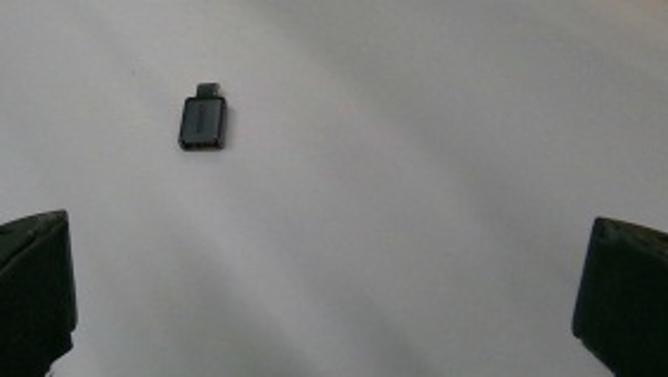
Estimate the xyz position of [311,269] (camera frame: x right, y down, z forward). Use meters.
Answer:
(-0.007, 0.023, 0.150)

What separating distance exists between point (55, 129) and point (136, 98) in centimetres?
3.1

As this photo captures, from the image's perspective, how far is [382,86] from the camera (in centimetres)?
18.7

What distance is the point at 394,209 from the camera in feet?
0.529

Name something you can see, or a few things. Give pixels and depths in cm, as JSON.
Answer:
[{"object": "adapter", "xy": [202, 119], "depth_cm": 17.0}]

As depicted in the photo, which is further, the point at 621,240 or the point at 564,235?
the point at 564,235

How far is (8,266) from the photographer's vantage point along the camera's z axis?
0.062 m

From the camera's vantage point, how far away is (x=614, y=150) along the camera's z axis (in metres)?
0.174

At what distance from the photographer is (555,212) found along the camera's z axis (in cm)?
16.2

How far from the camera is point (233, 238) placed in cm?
15.5

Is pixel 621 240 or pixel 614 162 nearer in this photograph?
pixel 621 240

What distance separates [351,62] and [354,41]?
11 millimetres

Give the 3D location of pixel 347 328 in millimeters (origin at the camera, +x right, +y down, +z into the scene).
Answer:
(3, 38, 142)

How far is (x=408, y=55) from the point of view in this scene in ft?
0.641

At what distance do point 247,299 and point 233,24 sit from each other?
0.377 ft

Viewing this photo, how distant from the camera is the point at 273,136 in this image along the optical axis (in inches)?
6.90

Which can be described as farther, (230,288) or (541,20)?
(541,20)

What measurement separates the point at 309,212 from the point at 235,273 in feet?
0.097
